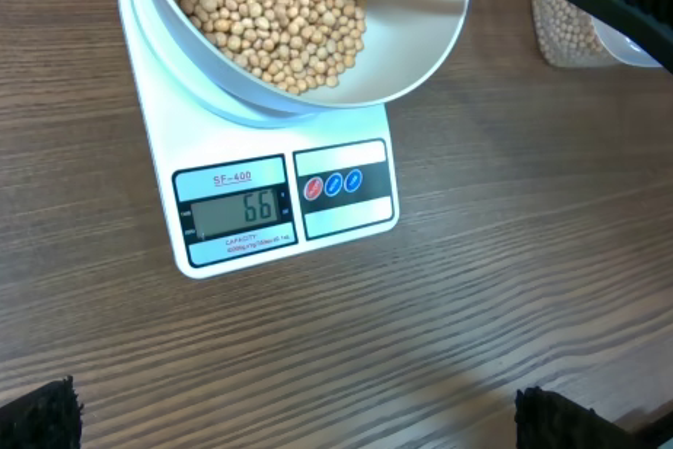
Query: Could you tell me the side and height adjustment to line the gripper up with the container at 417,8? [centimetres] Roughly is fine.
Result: 6 cm to the right, 7 cm up
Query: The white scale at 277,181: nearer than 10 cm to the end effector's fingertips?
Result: no
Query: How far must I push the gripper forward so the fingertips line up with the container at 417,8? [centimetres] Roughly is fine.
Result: 22 cm
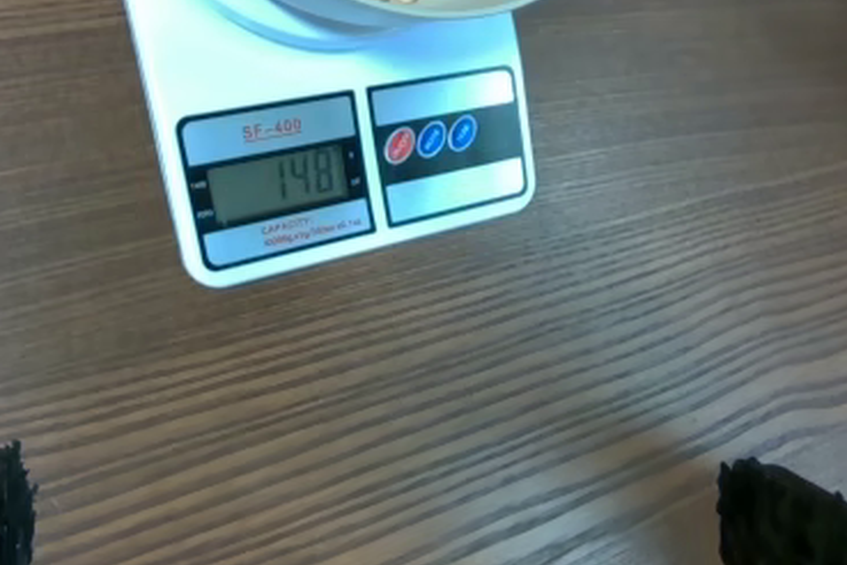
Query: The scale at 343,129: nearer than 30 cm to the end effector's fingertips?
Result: yes
